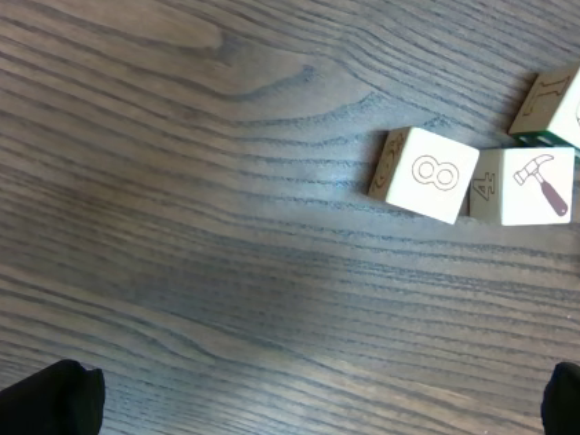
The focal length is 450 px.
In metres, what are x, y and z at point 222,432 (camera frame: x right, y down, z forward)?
(-0.032, 0.101, 0.208)

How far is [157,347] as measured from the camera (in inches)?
7.90

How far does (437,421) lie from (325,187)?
129mm

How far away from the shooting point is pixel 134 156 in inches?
7.50

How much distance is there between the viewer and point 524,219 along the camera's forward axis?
177 millimetres

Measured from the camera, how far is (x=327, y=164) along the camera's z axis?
198mm

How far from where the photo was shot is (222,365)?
204 mm

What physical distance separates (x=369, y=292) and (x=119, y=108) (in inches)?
5.32

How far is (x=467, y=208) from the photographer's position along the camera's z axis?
204mm

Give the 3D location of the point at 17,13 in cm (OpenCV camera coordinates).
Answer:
(-10.7, -8.1, 18.0)

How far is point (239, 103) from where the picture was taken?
191 mm

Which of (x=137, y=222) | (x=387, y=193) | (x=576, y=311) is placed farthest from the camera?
(x=576, y=311)

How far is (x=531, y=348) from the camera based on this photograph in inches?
8.49

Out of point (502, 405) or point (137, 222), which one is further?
point (502, 405)

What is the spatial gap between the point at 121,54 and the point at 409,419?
21.1 cm

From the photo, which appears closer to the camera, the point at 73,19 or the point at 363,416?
the point at 73,19

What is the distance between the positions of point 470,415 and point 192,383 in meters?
0.137

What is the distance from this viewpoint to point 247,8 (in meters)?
0.187

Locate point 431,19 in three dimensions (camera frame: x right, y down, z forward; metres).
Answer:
(0.062, -0.086, 0.194)

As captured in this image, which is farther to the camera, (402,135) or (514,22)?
(514,22)

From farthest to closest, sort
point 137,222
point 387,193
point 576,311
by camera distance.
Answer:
point 576,311 > point 137,222 > point 387,193

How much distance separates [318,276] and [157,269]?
0.071 meters

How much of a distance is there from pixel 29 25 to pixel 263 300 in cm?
14.8
